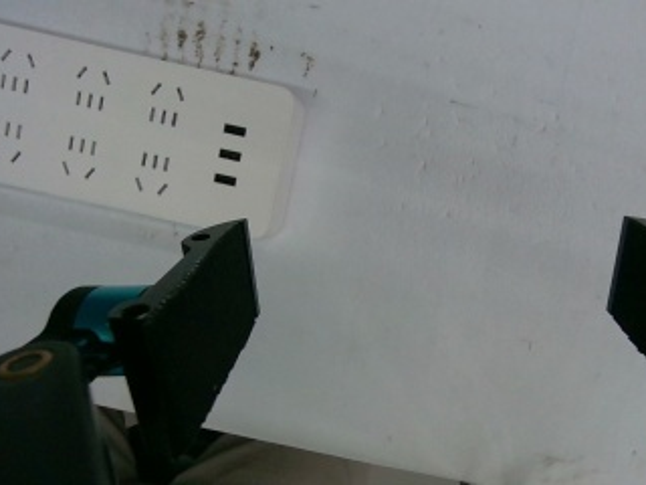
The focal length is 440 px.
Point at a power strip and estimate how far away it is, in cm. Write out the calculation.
Position in the image: (112, 128)
Edges: (104, 204), (136, 56)
Size in pixels = √((136 - 104)² + (204 - 56)²) = 151 px
Actual size ≈ 8.4 cm
Distance from the camera = focal length × actual size / size in pixels = 440 × 8.4 / 151 = 24.5 cm
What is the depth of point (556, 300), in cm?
27.6
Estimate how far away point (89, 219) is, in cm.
27.4
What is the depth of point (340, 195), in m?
0.273
